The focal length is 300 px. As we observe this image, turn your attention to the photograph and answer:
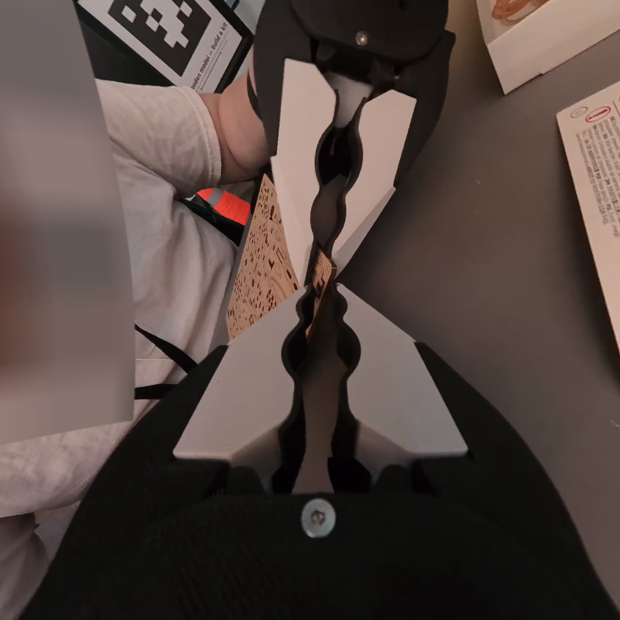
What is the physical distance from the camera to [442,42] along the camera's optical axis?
0.448ft

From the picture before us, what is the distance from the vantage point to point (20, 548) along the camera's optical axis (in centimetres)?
25.5

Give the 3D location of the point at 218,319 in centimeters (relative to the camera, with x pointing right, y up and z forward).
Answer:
(-11.2, -1.2, 37.5)

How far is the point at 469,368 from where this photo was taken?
13.7cm

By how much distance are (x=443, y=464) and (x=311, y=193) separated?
0.124 metres

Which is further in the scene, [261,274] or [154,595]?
[261,274]

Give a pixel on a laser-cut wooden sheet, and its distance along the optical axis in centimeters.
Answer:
(264, 263), 23.8 centimeters

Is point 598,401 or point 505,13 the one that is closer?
point 598,401

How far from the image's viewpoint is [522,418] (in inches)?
4.52

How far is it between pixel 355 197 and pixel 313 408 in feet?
0.442

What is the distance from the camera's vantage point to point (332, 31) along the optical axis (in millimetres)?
129

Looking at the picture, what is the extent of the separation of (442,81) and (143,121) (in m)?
0.327

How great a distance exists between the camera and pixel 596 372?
0.104 meters

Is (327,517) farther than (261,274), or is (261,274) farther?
(261,274)

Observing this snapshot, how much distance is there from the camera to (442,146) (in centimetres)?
20.3

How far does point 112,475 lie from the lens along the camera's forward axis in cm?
6.2

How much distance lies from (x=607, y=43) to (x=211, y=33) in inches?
33.83

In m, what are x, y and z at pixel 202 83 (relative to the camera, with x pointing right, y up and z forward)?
(-0.260, 0.553, 0.740)
